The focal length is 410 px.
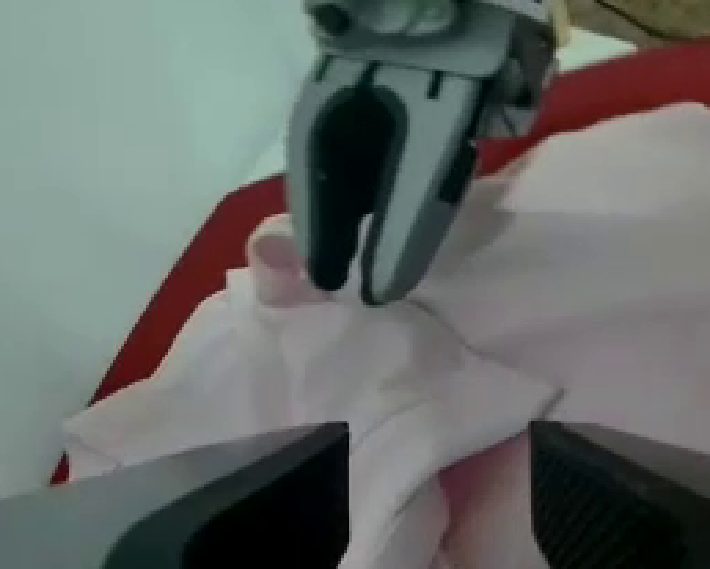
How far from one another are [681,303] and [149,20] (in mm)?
706

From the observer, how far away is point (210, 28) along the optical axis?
683mm

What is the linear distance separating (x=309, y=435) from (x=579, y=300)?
14.9 cm

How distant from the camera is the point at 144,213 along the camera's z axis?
46.3cm

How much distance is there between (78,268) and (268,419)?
0.874 feet

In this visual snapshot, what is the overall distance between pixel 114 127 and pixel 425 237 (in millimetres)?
442

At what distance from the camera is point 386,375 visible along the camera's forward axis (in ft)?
0.660

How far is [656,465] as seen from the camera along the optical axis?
58 millimetres

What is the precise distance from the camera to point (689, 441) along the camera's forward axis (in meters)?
0.117

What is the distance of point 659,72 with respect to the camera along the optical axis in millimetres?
340

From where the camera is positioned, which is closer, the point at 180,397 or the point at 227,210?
the point at 180,397

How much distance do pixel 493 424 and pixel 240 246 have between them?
347 mm

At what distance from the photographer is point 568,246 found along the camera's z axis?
21.1 centimetres

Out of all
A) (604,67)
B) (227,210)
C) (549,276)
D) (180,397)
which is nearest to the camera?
(549,276)

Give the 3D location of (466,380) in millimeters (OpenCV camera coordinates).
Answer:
(47, 43, 176)

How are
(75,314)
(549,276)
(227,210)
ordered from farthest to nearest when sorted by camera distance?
(227,210)
(75,314)
(549,276)

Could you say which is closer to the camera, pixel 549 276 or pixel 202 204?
pixel 549 276

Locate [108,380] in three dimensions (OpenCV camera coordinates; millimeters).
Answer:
(-217, 87, 356)

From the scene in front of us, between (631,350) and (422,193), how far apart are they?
0.354 ft

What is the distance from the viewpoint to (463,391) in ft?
0.564

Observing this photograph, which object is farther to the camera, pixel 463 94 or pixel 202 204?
pixel 202 204

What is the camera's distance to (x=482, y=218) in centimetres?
25.5

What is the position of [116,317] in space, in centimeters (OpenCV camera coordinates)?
(-23.2, 3.6, 39.7)
